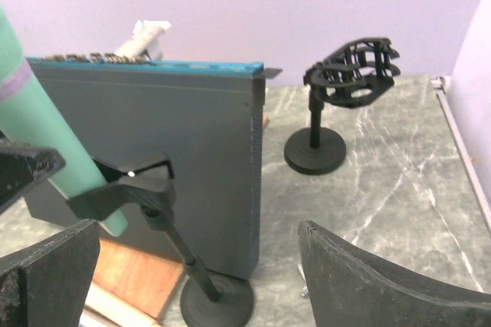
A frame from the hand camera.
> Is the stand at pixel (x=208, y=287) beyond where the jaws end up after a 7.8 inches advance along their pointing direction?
no
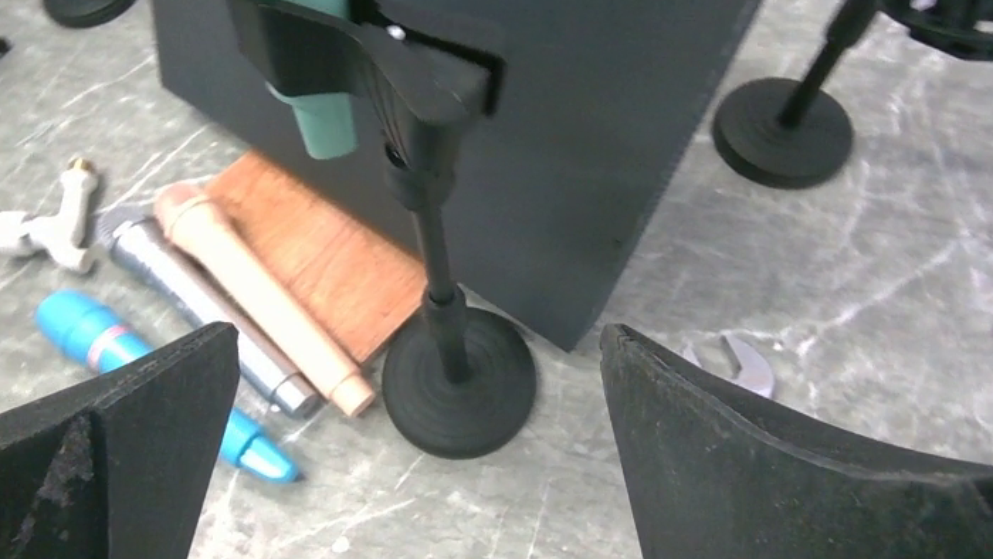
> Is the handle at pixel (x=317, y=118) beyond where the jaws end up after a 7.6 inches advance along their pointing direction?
no
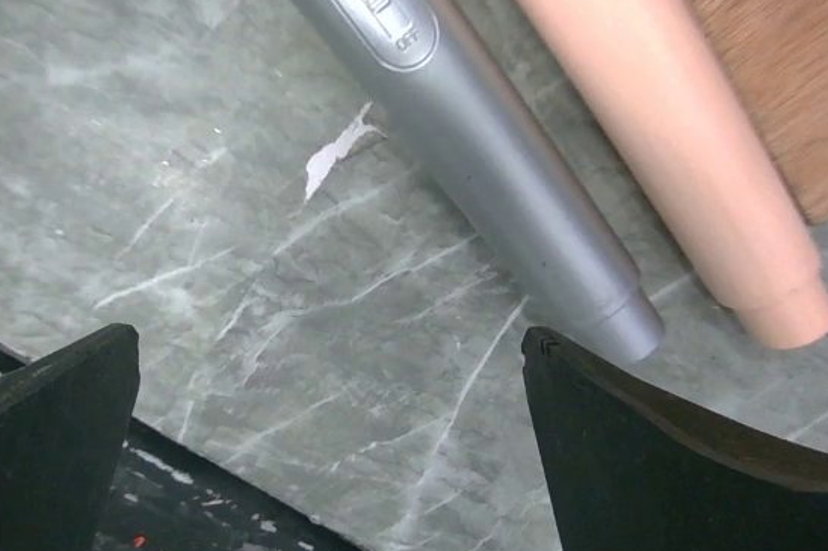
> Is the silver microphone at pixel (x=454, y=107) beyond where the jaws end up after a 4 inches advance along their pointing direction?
no
